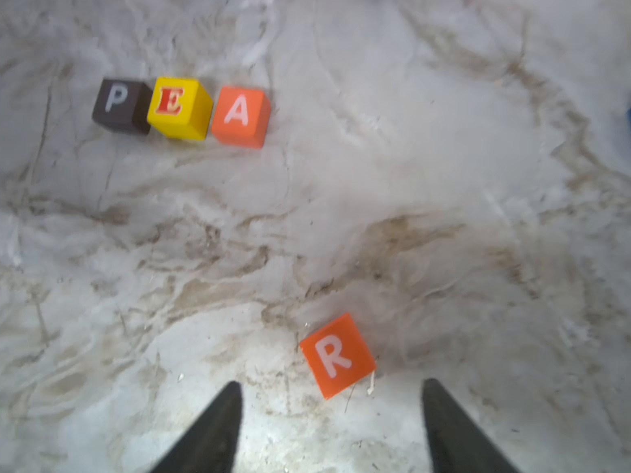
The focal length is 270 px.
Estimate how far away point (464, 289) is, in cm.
15.3
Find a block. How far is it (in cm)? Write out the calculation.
Location: (337, 353)
Endpoints: (311, 370), (364, 341)
Apparent size = sqrt((364 - 311)**2 + (370 - 341)**2) = 60 px
Real size ~ 3.1 cm
Distance from the camera = focal length * real size / apparent size = 270 * 3.1 / 60 = 13.9 cm
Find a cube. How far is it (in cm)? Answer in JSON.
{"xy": [239, 125], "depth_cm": 16.8}
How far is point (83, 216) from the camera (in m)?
0.188
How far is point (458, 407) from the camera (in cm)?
8.0
